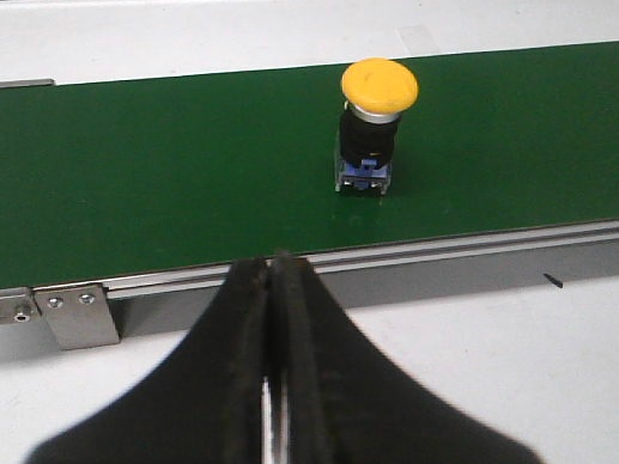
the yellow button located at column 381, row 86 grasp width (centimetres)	3.6
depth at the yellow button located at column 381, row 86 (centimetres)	28.3
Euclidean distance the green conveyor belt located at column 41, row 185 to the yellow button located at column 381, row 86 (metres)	0.198
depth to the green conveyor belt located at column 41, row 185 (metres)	0.337
